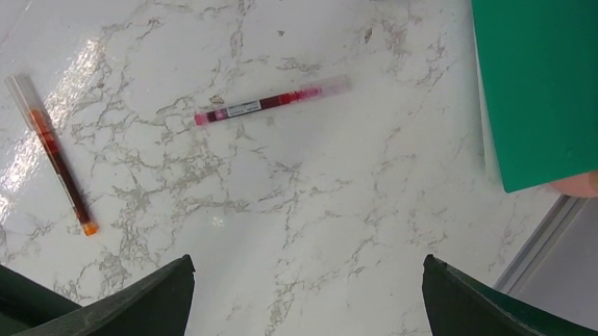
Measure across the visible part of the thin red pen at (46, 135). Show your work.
Actual size ≈ 14.2 cm
Edges: (15, 76), (96, 231)
Apparent size = √((96 − 15)² + (231 − 76)²) = 175 px
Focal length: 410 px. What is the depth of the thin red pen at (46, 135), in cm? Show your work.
Distance = focal length × actual size / apparent size = 410 × 14.2 / 175 = 33.3 cm
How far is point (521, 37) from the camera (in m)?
0.364
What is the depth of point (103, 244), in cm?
36.9
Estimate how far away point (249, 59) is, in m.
0.360
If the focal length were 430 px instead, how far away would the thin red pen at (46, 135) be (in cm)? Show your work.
Distance = focal length × actual size / apparent size = 430 × 14.2 / 175 = 34.9 cm
